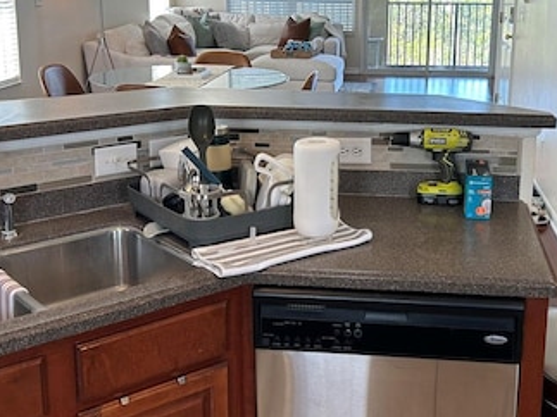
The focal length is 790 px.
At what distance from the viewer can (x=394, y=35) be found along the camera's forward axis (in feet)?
34.5

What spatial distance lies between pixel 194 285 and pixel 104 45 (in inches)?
247

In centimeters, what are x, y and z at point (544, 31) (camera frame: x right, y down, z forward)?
(176, -117, 503)

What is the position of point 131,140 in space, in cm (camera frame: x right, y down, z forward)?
(-40, -19, 218)

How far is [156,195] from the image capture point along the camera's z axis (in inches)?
81.7

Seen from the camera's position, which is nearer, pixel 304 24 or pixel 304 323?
pixel 304 323

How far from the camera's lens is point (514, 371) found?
1.69 meters

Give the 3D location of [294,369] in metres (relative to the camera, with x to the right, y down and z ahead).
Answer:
(0.04, 0.36, 1.79)

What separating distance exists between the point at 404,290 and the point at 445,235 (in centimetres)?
30

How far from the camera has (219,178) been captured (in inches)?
83.7

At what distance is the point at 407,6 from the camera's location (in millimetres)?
10353

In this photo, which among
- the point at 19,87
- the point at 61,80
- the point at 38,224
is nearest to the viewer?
the point at 38,224

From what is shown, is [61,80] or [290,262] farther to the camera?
[61,80]

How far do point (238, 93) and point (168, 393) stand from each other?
106cm

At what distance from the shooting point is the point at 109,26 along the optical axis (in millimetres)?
8344

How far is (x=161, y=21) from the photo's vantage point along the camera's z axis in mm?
8987

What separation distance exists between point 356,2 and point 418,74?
51.0 inches

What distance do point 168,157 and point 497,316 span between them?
0.94 m

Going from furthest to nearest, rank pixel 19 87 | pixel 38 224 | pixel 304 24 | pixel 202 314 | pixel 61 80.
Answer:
1. pixel 304 24
2. pixel 19 87
3. pixel 61 80
4. pixel 38 224
5. pixel 202 314

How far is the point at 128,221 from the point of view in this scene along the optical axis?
2054mm

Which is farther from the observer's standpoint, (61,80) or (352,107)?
(61,80)

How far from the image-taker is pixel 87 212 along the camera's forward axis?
212cm

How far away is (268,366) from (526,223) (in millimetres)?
766
